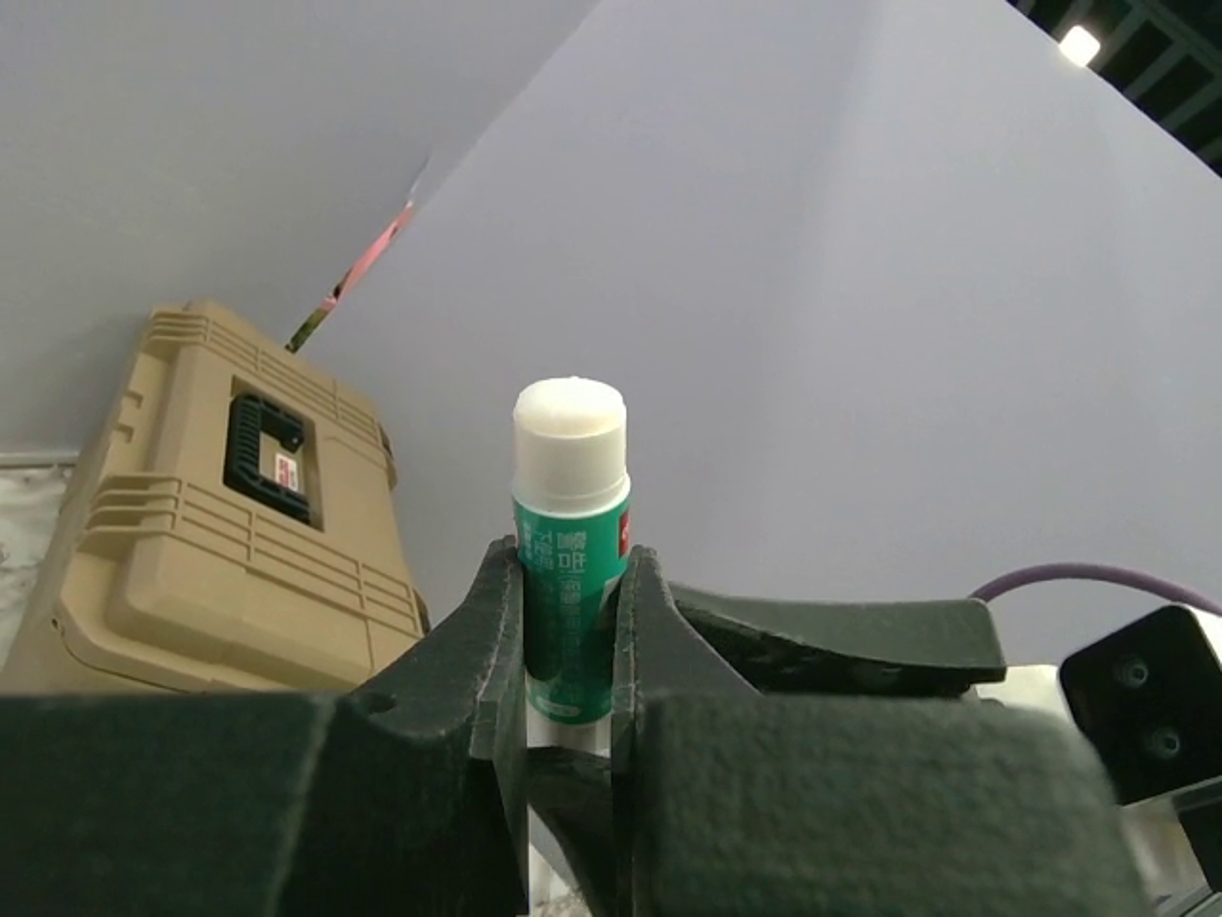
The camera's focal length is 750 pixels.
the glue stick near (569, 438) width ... 18mm
